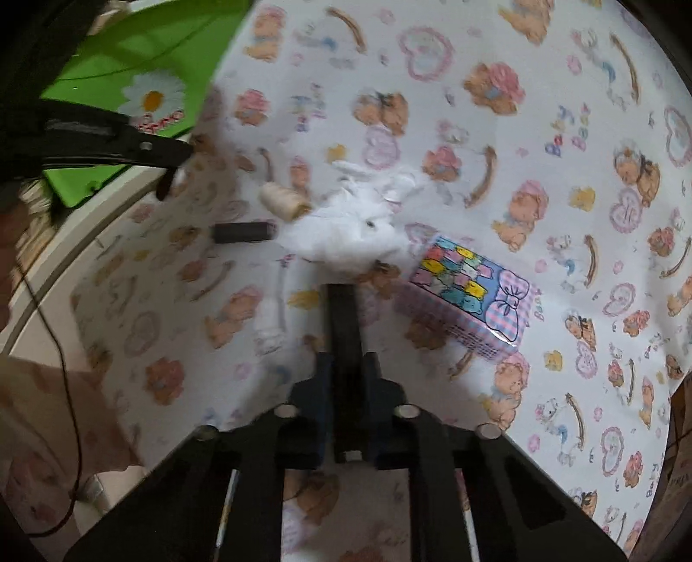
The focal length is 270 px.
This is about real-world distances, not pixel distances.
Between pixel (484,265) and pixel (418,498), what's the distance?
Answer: Just about 12.8 centimeters.
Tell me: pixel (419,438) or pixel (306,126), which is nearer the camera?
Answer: Pixel (419,438) sits closer.
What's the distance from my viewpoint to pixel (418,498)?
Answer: It's 4.6 centimeters away.
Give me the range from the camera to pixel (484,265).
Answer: Roughly 13.8 centimeters.
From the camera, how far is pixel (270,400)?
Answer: Somewhere near 12.4 centimeters.
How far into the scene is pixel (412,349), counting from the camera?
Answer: 14.0 centimeters.
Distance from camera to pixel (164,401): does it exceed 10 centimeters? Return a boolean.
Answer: True
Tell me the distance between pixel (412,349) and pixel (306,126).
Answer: roughly 16.8 centimeters
